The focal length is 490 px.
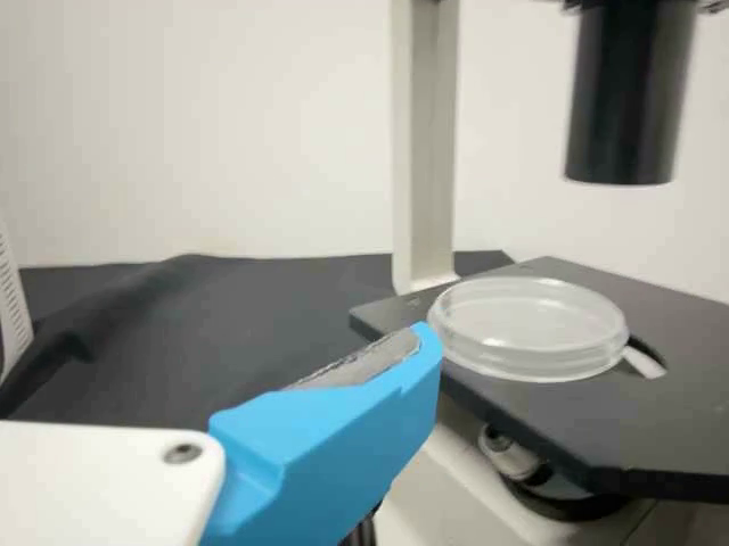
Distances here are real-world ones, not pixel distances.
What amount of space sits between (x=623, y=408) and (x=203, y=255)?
0.79 metres

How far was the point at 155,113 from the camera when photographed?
0.83 metres

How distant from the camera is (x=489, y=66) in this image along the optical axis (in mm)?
787

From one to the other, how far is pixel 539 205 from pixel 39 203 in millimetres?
878

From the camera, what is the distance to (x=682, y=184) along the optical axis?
0.77 meters

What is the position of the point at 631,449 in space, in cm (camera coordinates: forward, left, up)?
(16.7, -9.1, -5.9)

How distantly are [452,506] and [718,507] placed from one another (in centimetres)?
12.8

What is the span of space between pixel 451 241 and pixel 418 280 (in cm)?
3.7

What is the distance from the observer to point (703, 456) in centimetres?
16.3

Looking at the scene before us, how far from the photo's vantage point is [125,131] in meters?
0.84

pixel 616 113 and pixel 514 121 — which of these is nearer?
pixel 616 113

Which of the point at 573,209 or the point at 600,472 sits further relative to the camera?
the point at 573,209

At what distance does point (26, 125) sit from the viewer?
0.84 metres

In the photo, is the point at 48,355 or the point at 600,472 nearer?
the point at 600,472

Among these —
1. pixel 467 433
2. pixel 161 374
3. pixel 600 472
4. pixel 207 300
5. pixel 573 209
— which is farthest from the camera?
pixel 573 209

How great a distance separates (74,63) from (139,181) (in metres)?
0.20

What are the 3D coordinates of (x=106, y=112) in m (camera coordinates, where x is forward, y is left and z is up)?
(0.830, 0.419, 0.269)

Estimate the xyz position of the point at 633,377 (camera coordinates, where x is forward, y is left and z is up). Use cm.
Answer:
(20.5, -11.2, -4.2)

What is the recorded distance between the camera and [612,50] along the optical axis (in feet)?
0.66

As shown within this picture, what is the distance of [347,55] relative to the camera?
2.635 ft

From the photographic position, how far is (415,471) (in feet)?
1.00

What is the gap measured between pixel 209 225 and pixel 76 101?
284 mm

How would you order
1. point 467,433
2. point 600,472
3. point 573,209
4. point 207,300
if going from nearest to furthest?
point 600,472 < point 467,433 < point 207,300 < point 573,209
